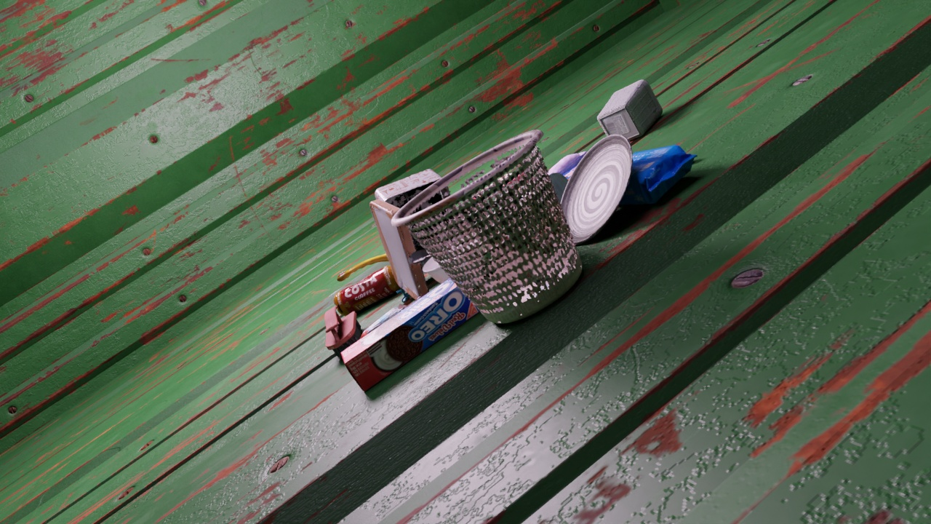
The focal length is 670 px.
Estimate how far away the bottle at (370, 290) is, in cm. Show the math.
Edges: (336, 307), (394, 278)
Actual span ≈ 13.4 cm
Apparent span = √((394 - 336)² + (307 - 278)²) = 65 px
Depth = focal length × actual span / apparent span = 670 × 13.4 / 65 = 138.1 cm
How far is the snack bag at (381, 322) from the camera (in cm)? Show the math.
Edges: (361, 336), (406, 305)
Actual span ≈ 9.5 cm
Apparent span = √((406 - 361)² + (336 - 305)²) = 55 px
Depth = focal length × actual span / apparent span = 670 × 9.5 / 55 = 115.7 cm
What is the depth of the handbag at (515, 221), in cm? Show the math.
Edges: (463, 225), (567, 225)
Actual span ≈ 16.2 cm
Apparent span = 567 - 463 = 104 px
Depth = focal length × actual span / apparent span = 670 × 16.2 / 104 = 104.4 cm
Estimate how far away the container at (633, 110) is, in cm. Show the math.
Edges: (600, 126), (656, 96)
Actual span ≈ 13.3 cm
Apparent span = √((656 - 600)² + (126 - 96)²) = 64 px
Depth = focal length × actual span / apparent span = 670 × 13.3 / 64 = 139.2 cm
